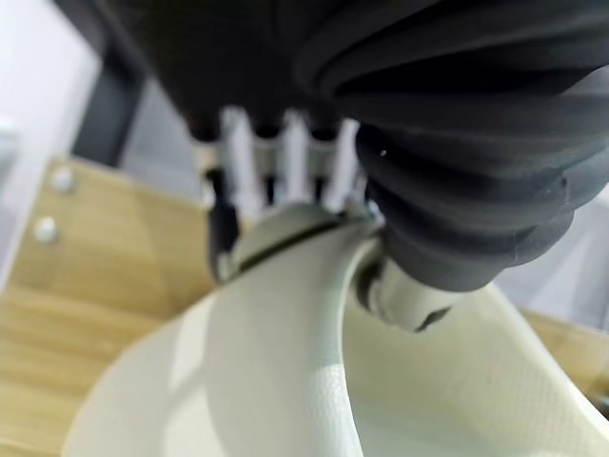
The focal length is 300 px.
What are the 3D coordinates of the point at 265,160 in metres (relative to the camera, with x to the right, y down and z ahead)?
(-0.020, -0.037, 0.129)

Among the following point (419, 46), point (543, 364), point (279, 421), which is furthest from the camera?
point (543, 364)

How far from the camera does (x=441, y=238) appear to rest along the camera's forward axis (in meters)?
0.078

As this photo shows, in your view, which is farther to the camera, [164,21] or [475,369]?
[475,369]

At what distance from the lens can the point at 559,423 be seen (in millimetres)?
136

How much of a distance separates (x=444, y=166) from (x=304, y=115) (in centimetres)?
5.6

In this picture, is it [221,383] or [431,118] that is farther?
[221,383]

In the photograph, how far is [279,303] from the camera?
10.4cm

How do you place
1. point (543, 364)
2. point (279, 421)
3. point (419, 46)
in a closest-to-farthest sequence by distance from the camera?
1. point (419, 46)
2. point (279, 421)
3. point (543, 364)

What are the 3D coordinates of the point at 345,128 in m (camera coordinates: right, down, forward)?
(0.013, -0.045, 0.115)

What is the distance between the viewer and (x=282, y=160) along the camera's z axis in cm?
13.1

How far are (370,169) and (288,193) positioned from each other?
0.302 feet

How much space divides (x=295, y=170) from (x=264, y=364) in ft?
0.287

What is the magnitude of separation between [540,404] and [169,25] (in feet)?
0.639

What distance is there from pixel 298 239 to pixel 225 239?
0.031 metres

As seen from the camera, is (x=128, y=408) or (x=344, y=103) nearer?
(x=344, y=103)

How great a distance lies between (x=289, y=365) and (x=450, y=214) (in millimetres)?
65

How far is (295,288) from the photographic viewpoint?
0.341 feet

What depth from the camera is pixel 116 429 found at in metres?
0.131

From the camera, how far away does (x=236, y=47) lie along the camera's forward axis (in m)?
0.075

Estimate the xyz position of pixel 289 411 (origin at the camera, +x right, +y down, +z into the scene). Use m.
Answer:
(-0.006, 0.048, 0.087)

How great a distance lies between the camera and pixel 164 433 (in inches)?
4.40

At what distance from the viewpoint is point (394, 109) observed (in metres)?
0.062
